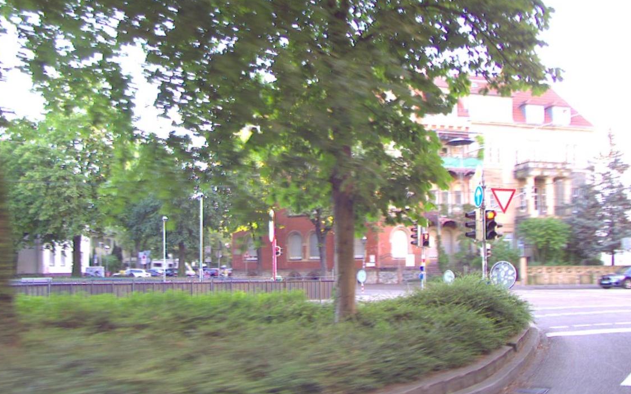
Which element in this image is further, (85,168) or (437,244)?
(437,244)

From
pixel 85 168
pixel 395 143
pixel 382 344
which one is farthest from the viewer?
pixel 85 168

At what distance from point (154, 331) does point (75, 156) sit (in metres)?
34.2

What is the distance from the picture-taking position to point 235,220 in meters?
7.44

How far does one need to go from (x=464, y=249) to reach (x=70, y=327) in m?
44.7

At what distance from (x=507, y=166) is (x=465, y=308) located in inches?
1816

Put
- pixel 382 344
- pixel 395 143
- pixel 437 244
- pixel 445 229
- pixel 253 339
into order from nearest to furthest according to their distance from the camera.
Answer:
1. pixel 253 339
2. pixel 382 344
3. pixel 395 143
4. pixel 437 244
5. pixel 445 229

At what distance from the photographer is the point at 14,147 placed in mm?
35585

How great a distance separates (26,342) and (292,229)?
46.4 m

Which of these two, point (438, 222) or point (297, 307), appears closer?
point (297, 307)

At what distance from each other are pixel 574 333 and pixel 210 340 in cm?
935

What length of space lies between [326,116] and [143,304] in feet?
14.4

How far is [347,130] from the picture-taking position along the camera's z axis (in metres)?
8.56

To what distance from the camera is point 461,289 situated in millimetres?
11017

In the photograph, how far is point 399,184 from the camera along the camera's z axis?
9524 mm

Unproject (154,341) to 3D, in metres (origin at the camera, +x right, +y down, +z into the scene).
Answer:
(-2.03, 1.75, 6.70)

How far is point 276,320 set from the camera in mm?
9169

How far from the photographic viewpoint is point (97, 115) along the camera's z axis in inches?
422

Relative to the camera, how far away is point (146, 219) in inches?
1409

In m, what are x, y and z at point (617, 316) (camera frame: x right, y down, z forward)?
(8.11, 3.18, 16.23)

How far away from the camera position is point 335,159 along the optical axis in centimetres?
819

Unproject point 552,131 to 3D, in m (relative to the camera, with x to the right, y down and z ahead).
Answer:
(21.51, -5.65, 55.97)

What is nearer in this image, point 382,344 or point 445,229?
point 382,344
